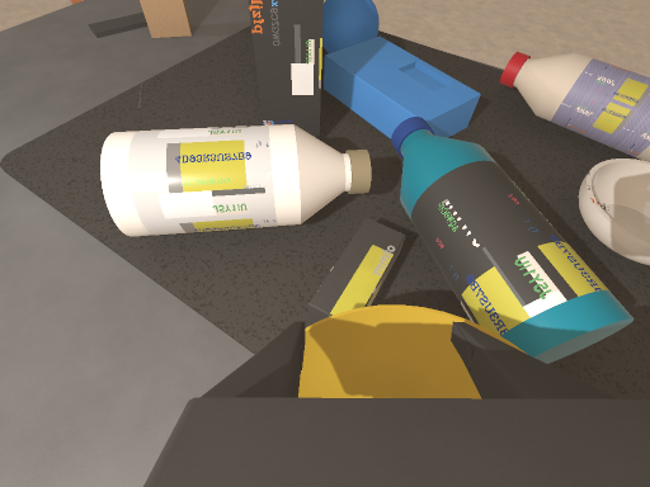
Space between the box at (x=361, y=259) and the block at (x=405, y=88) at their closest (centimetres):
10.3
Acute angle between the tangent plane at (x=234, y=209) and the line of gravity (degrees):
10
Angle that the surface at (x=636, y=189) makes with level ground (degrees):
50
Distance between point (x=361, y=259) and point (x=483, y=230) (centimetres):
7.1
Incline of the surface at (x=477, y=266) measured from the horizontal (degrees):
59
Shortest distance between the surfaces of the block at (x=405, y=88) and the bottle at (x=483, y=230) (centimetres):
0.7
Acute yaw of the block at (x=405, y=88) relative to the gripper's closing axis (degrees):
52
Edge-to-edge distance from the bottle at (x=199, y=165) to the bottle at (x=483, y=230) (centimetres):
2.1
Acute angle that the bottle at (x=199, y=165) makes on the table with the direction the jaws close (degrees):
7
